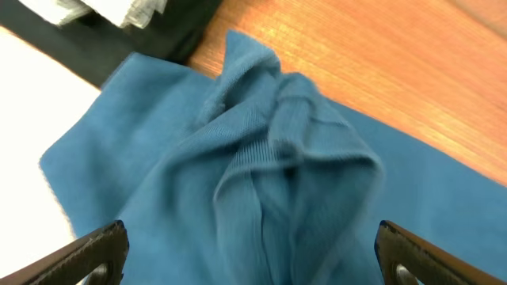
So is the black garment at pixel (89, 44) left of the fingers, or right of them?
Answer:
left
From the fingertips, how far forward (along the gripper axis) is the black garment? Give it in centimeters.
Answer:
about 11.9 cm
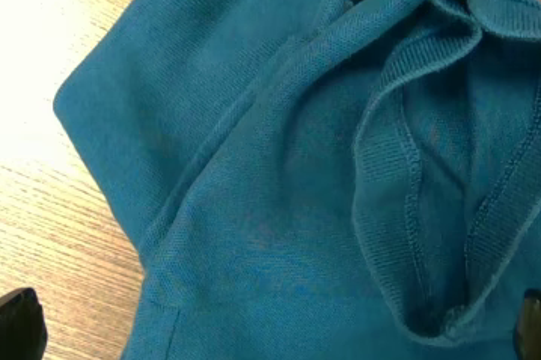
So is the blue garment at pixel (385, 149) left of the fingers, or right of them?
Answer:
right
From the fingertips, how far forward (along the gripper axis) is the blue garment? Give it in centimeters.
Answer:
about 8.1 cm
